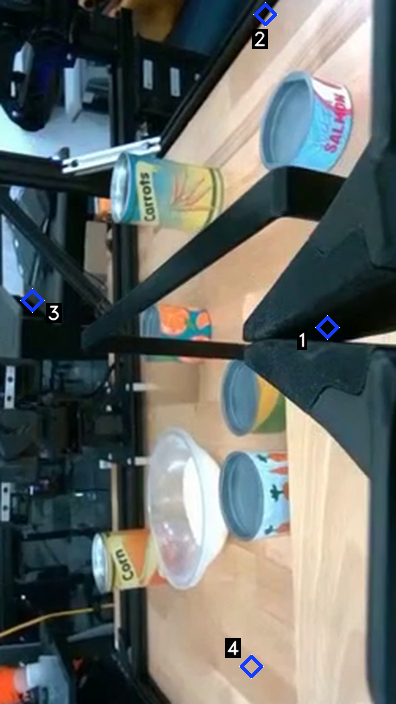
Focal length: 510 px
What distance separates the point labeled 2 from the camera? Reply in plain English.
The point labeled 2 is at a depth of 0.475 m.
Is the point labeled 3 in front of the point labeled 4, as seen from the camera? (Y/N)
N
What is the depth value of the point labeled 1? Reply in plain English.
In camera coordinates, the point labeled 1 has a depth of 0.087 m.
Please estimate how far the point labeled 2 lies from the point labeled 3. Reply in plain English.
The point labeled 3 lies at a distance from the point labeled 2 of about 0.924 m.
